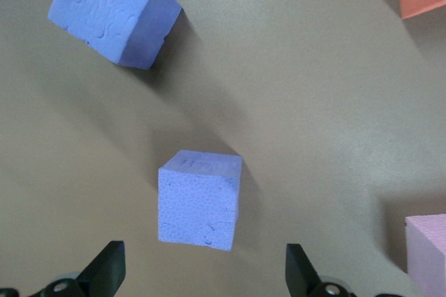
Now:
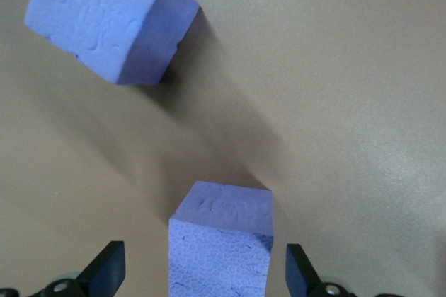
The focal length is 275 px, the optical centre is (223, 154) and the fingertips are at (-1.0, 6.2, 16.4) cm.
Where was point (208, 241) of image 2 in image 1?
[188, 185]
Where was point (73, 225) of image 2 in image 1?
[74, 196]
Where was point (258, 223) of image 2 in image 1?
[228, 172]
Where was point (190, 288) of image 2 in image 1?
[175, 226]
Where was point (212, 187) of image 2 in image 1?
[193, 153]
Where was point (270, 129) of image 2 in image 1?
[239, 104]
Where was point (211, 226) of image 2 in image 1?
[191, 173]
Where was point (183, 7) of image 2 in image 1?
[169, 8]
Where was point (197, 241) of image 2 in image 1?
[180, 186]
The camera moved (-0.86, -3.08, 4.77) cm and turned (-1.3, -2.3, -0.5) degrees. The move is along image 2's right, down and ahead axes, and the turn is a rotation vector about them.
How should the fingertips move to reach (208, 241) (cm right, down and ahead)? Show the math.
Match in image 1: (188, 185)
Lens distortion: small
Without the rotation = (188, 185) rotated by (1.3, 2.3, 0.5) degrees = (199, 178)
Parallax in y = 178 - 241 = -63 px
Pixels from centre = 178 - 154 = 24 px
Depth = (focal length * move down - pixels from centre * move ahead) / parallax = (275 * (-3.08) - 24 * 4.77) / (-63) = (-847 - 114.48) / (-63) = -961.48 / (-63) = 15.3 cm
Right of the camera = (x - centre x) * depth / focal length = (208 - 223) * 15.3 / 275 = -0.8 cm
Down from the camera = (y - centre y) * depth / focal length = (241 - 154) * 15.3 / 275 = 4.8 cm
From the fingertips = (right, down, depth) - fingertips = (-0.8, 4.8, 15.3) - (-1.0, 6.2, 16.4) = (0.2, -1.4, -1.1) cm
Between the fingers? maybe
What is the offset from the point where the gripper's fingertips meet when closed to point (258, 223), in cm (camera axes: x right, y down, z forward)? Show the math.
Match in image 1: (228, 172)
Lens distortion: small
Without the rotation = (228, 172) rotated by (1.3, 2.3, 0.5) degrees = (239, 166)
Parallax in y = 166 - 223 = -57 px
Pixels from centre = 166 - 154 = 12 px
Depth = (focal length * move down - pixels from centre * move ahead) / parallax = (275 * (-3.08) - 12 * 4.77) / (-57) = (-847 - 57.24) / (-57) = -904.24 / (-57) = 15.9 cm
Right of the camera = (x - centre x) * depth / focal length = (258 - 223) * 15.9 / 275 = 2.0 cm
Down from the camera = (y - centre y) * depth / focal length = (223 - 154) * 15.9 / 275 = 4.0 cm
From the fingertips = (right, down, depth) - fingertips = (2.0, 4.0, 15.9) - (-1.0, 6.2, 16.4) = (3.0, -2.2, -0.5) cm
Between the fingers? no
